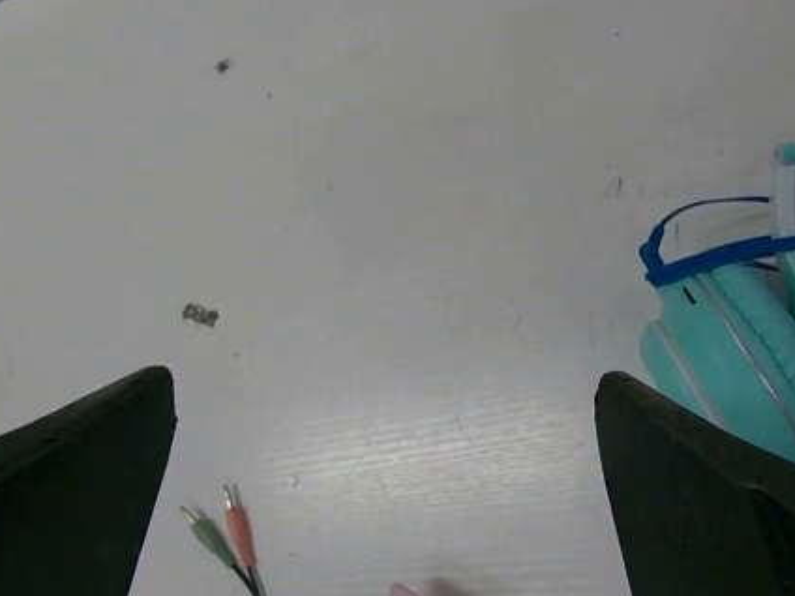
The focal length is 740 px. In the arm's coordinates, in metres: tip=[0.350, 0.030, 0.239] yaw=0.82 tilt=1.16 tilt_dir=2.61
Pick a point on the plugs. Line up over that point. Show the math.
Plugs: at (214, 536)
Going straight down, the gripper lands at: (611, 433)
Error right in the picture ≈ -0.228 m
Error up in the picture ≈ -0.055 m
Picture right, in the arm's axes = (cos(yaw), sin(yaw)) = (cos(0.82), sin(0.82)) = (0.682, 0.731)
Picture up, in the arm's axes = (-sin(yaw), cos(yaw)) = (-0.731, 0.682)
Move = error right · picture right + error up · picture up = -0.228 · (0.682, 0.731) + (-0.055) · (-0.731, 0.682) = (-0.115, -0.204) m
Goal = tip + move = (0.350, 0.030) + (-0.115, -0.204) = (0.235, -0.174) m
Length of the move = √((-0.115)² + (-0.204)²) = 0.234 m
Already lined up (within 0.02 m)? 0.234 ≥ 0.02, so no
